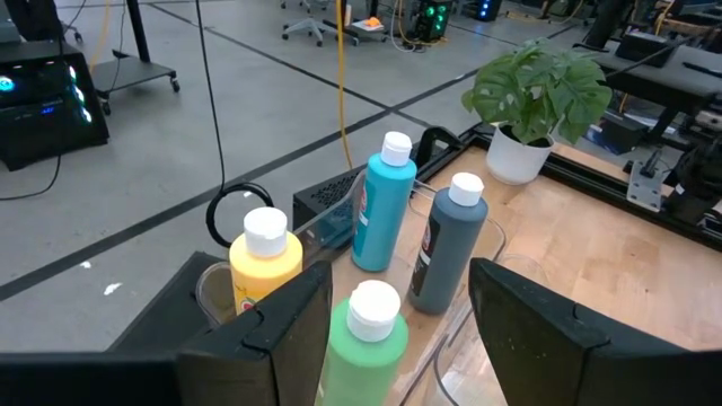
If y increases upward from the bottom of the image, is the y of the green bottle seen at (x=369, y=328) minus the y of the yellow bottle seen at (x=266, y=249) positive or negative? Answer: negative
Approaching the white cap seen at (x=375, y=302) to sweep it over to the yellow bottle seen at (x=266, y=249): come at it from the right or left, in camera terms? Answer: right
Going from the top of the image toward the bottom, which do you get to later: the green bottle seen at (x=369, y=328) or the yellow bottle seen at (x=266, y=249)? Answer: the green bottle
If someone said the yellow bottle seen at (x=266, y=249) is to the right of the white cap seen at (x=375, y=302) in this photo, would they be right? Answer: no
